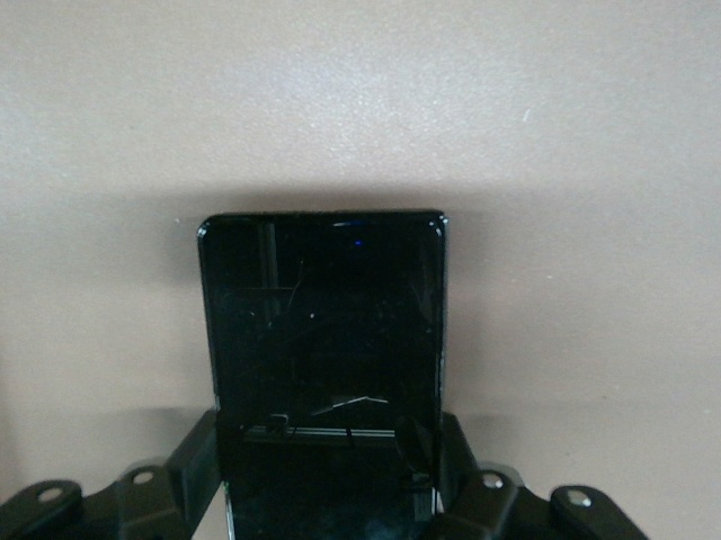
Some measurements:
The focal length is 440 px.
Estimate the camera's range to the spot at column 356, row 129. 13.1 centimetres.
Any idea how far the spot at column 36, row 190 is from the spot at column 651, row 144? 19.1 centimetres.
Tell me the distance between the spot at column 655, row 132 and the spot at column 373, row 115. 8.4 centimetres.
